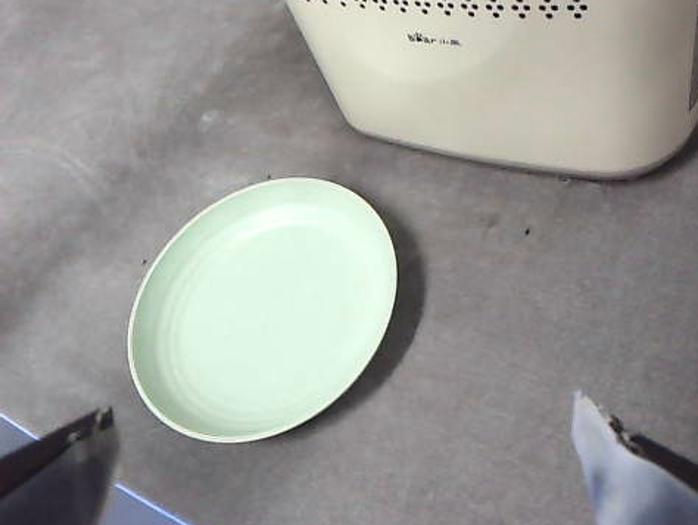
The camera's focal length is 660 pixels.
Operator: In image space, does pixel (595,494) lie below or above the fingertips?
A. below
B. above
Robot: A. below
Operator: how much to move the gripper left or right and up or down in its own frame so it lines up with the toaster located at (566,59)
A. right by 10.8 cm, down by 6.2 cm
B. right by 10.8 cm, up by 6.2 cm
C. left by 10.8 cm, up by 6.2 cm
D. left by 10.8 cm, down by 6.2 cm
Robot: B. right by 10.8 cm, up by 6.2 cm
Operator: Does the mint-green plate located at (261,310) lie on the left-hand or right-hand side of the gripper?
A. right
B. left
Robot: B. left
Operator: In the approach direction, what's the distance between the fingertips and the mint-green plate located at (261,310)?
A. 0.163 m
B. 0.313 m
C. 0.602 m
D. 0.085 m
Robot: B. 0.313 m
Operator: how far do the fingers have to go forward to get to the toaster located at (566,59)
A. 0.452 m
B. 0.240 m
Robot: B. 0.240 m
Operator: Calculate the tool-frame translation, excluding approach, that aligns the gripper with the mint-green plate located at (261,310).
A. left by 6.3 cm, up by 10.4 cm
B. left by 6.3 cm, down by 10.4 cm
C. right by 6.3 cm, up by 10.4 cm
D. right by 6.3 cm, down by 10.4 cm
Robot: B. left by 6.3 cm, down by 10.4 cm
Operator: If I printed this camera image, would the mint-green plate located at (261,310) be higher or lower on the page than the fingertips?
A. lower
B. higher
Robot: B. higher
